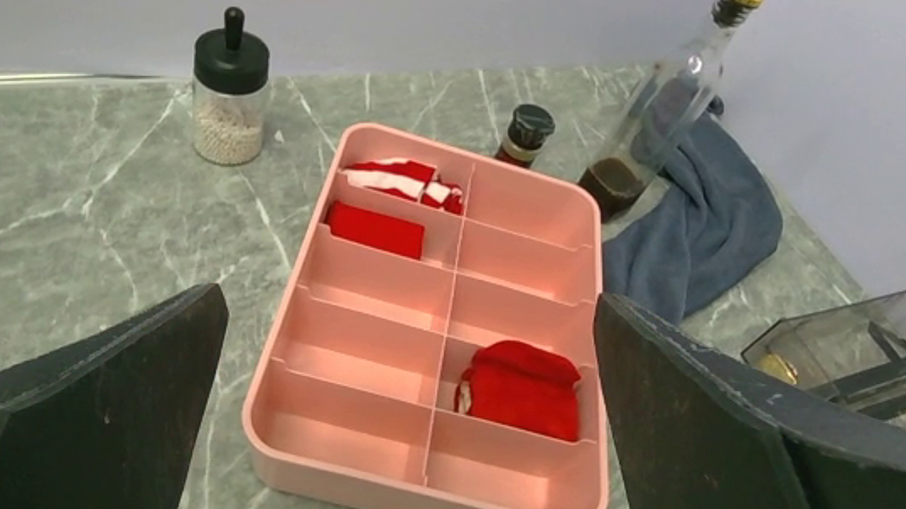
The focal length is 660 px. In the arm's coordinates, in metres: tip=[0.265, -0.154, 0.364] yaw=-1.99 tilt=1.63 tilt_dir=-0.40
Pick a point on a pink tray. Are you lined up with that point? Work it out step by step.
Pink tray: at (339, 445)
Spot straight below the gripper: below the image
Offset right in the image ≈ 0.031 m
Offset up in the image ≈ 0.118 m
Image right, in the arm's axes = (cos(yaw), sin(yaw)) = (cos(-1.99), sin(-1.99)) = (-0.407, -0.913)
Image up, in the arm's axes = (-sin(yaw), cos(yaw)) = (0.913, -0.407)
Move = offset right × image right + offset up × image up = 0.031 × (-0.407, -0.913) + 0.118 × (0.913, -0.407) = (0.095, -0.076) m
New position = tip + move = (0.265, -0.154) + (0.095, -0.076) = (0.360, -0.230) m
Length of the move = √(0.095² + (-0.076)²) = 0.122 m
Lined up (within 0.02 m)? 0.122 ≥ 0.02, so no
